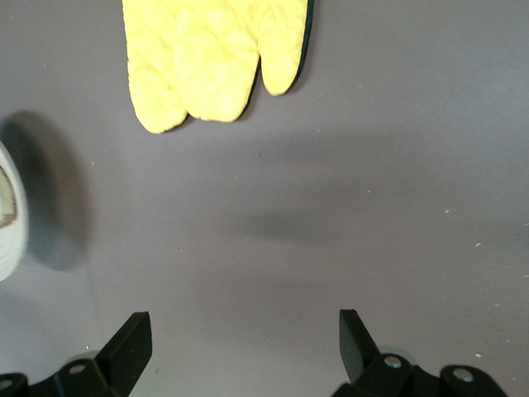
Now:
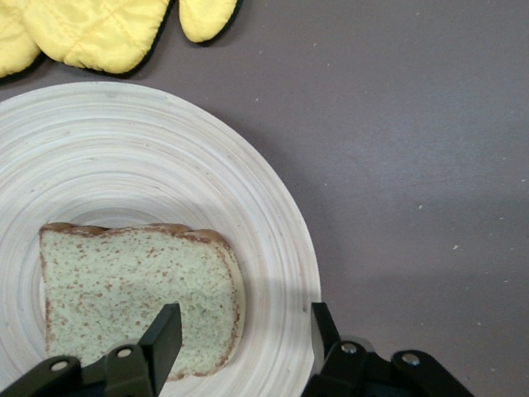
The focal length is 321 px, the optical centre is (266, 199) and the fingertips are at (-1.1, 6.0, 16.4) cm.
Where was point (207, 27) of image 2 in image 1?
[280, 87]
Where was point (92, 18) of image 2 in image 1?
[214, 91]
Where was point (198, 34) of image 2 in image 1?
[275, 91]
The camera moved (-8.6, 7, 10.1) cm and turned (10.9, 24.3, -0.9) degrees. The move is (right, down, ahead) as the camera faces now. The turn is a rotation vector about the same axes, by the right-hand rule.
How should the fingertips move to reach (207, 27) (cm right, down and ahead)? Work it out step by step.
Same point in image 1: (280, 87)
Lens distortion: small
With the camera's turn undone = (280, 87) rotated by (-10.9, -24.3, 0.9) degrees = (141, 146)
Shift in y = 146 − 27 = 119 px
Pixels from centre = 146 − 199 = -53 px
Depth = (focal length × move down − pixels from centre × move ahead) ÷ shift = (321 × 7 − (-53) × 10.1) ÷ 119 = (2247 − (-535.3)) ÷ 119 = 2782.3 ÷ 119 = 23.4 cm
Right of the camera ≈ -4.3 cm
Down from the camera ≈ -12.7 cm
Offset = (right, down, depth) − fingertips = (-4.3, -12.7, 23.4) − (-1.1, 6.0, 16.4) = (-3.2, -18.7, 7.0) cm
Between the fingers? no
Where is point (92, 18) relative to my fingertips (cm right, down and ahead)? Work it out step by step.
Same point in image 1: (214, 91)
Lens distortion: small
With the camera's turn undone = (214, 91) rotated by (-10.9, -24.3, 0.9) degrees = (62, 142)
Shift in y = 142 − 18 = 124 px
Pixels from centre = 142 − 199 = -57 px
Depth = (focal length × move down − pixels from centre × move ahead) ÷ shift = (321 × 7 − (-57) × 10.1) ÷ 124 = (2247 − (-575.7)) ÷ 124 = 2822.7 ÷ 124 = 22.8 cm
Right of the camera ≈ -12.5 cm
Down from the camera ≈ -13.0 cm
Offset = (right, down, depth) − fingertips = (-12.5, -13.0, 22.8) − (-1.1, 6.0, 16.4) = (-11.4, -19.0, 6.4) cm
Between the fingers? no
